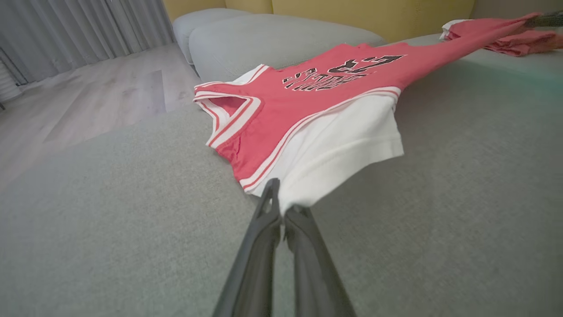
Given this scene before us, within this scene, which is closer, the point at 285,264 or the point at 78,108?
the point at 285,264

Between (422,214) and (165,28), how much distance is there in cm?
362.2

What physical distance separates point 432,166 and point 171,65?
236.9cm

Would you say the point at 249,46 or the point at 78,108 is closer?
the point at 249,46

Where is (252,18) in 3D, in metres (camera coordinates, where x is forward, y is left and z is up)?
(1.112, 0.152, 0.784)

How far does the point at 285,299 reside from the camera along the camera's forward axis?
12.9 cm

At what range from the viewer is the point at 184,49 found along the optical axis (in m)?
1.573

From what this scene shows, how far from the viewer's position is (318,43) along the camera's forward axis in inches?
24.91

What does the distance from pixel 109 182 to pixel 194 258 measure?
15.1 cm

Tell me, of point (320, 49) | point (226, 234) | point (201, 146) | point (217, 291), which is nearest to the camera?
point (217, 291)

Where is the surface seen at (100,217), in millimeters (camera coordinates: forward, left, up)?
(190, 165, -46)

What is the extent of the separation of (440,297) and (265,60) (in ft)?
1.993

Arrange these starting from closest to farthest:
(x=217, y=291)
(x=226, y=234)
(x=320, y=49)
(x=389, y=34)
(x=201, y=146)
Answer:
(x=217, y=291) → (x=226, y=234) → (x=201, y=146) → (x=320, y=49) → (x=389, y=34)

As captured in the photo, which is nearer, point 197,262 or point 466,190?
point 197,262

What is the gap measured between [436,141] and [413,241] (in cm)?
11.5

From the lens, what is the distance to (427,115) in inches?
9.39

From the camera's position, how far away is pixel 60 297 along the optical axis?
0.142 meters

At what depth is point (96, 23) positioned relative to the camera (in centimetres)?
245.8

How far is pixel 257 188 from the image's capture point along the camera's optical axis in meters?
0.175

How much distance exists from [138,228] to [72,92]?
246.8 centimetres

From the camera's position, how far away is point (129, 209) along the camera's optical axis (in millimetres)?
192

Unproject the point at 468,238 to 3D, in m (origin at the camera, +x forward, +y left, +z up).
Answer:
(0.146, -0.132, -0.050)

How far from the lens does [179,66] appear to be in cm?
195.1
